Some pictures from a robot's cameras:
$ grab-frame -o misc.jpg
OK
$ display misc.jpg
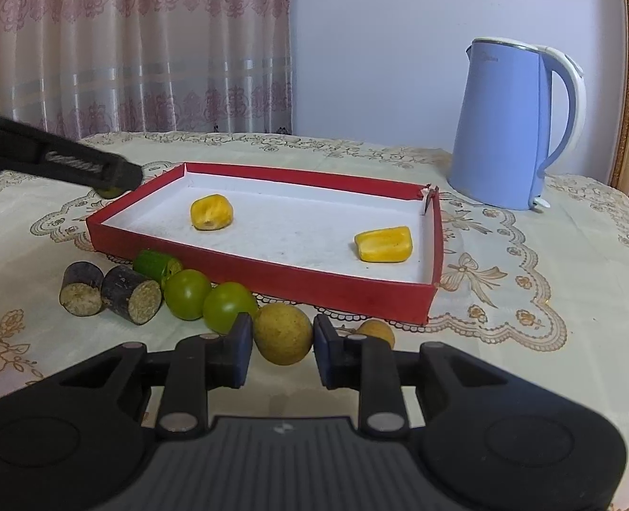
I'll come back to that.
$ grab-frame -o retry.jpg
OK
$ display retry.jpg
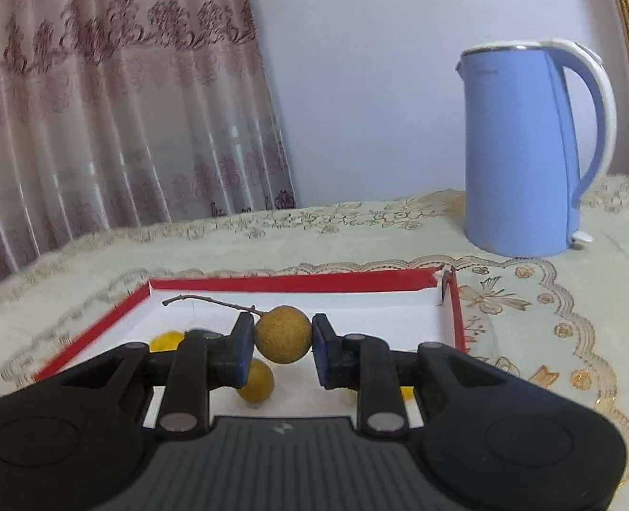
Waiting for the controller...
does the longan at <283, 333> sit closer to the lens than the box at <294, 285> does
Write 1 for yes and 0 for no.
1
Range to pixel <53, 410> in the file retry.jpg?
4.9 cm
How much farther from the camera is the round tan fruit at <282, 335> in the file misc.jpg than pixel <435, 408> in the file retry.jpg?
6.2 cm
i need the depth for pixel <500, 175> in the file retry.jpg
33.9 cm
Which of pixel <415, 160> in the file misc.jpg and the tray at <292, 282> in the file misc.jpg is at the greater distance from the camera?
pixel <415, 160> in the file misc.jpg
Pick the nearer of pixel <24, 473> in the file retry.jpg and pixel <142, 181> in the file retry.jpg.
pixel <24, 473> in the file retry.jpg
